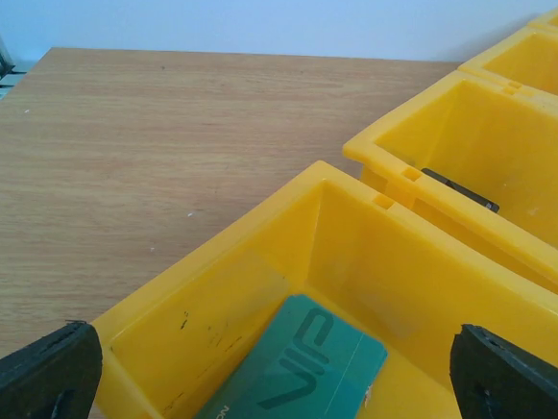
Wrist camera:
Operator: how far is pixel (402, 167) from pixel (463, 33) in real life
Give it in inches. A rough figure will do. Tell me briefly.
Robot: Measured point to point, pixel (463, 33) and pixel (402, 167) are 13 in apart.
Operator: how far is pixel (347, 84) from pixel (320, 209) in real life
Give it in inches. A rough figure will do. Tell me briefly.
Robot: Measured point to point, pixel (320, 209) and pixel (347, 84) are 10 in apart.
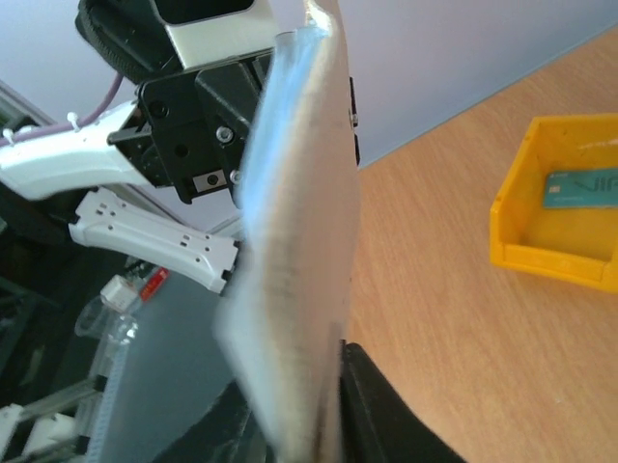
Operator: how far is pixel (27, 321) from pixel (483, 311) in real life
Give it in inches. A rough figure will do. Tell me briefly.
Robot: Measured point to point, pixel (483, 311) and pixel (27, 321) are 137 in apart.
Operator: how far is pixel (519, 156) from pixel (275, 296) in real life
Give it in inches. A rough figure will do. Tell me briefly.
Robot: Measured point to point, pixel (275, 296) and pixel (519, 156) are 17 in apart.
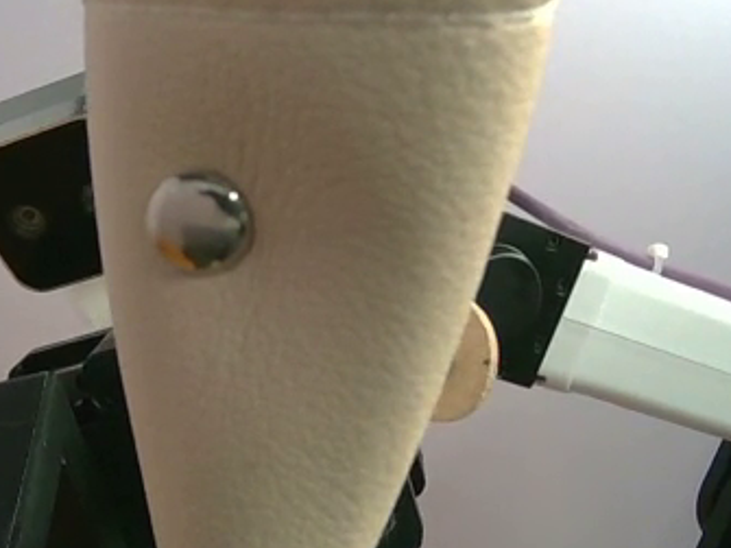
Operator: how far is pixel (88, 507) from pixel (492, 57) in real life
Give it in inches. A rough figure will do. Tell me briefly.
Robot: Measured point to point, pixel (492, 57) and pixel (88, 507) are 7 in apart.
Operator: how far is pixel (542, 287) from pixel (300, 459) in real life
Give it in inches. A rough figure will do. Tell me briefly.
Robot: Measured point to point, pixel (300, 459) and pixel (542, 287) are 11 in apart.
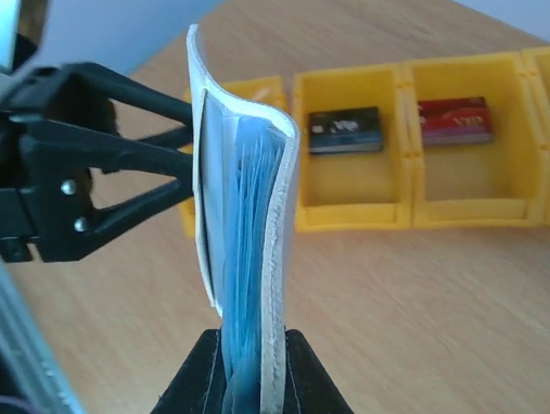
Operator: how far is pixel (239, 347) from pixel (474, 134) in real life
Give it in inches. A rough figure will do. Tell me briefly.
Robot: Measured point to point, pixel (474, 134) and pixel (239, 347) are 19 in apart.
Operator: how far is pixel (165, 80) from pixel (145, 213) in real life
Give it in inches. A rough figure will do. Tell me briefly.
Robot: Measured point to point, pixel (145, 213) and pixel (165, 80) are 19 in apart.
